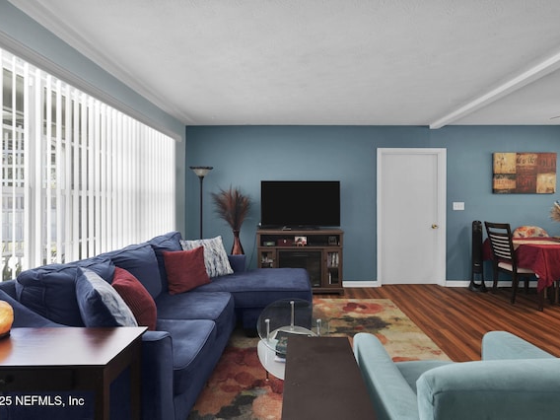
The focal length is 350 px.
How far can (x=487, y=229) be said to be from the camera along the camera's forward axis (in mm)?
4654

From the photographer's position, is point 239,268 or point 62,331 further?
point 239,268

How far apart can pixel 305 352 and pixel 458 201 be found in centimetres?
487

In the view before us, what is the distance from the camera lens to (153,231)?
4.22 metres

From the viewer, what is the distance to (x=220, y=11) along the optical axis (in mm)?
2150

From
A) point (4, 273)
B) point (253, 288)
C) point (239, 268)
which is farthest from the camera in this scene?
point (239, 268)

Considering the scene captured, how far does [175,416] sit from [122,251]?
1470 millimetres

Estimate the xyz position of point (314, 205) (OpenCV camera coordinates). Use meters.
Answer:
(0.50, -0.06, 5.10)

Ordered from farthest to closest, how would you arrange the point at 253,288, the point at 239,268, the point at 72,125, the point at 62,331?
1. the point at 239,268
2. the point at 253,288
3. the point at 72,125
4. the point at 62,331

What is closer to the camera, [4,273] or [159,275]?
[4,273]

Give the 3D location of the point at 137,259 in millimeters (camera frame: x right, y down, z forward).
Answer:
(-1116, 391, 2771)

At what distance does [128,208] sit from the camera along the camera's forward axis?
3586 millimetres

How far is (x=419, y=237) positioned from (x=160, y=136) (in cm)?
399

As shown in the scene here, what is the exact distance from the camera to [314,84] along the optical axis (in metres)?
3.44

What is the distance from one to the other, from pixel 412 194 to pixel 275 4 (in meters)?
3.97

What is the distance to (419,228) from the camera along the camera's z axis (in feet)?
17.4

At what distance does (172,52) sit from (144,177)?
163 centimetres

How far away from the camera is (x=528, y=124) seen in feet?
16.8

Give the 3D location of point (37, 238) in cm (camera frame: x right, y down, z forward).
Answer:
(-155, 18, 229)

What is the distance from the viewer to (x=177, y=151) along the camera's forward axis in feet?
16.4

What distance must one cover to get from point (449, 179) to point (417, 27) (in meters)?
3.43

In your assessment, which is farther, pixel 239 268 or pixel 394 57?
pixel 239 268

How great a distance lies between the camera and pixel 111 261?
2.60m
